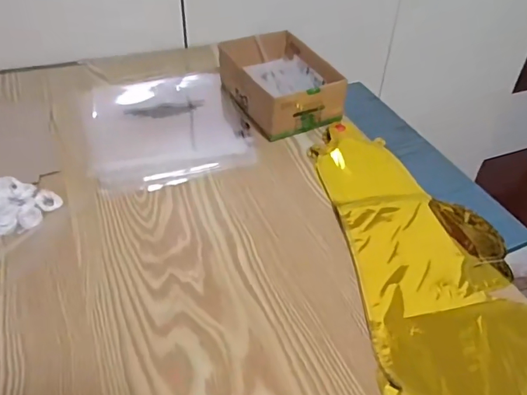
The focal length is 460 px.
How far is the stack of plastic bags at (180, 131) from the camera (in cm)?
66.5
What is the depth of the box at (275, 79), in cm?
69.4
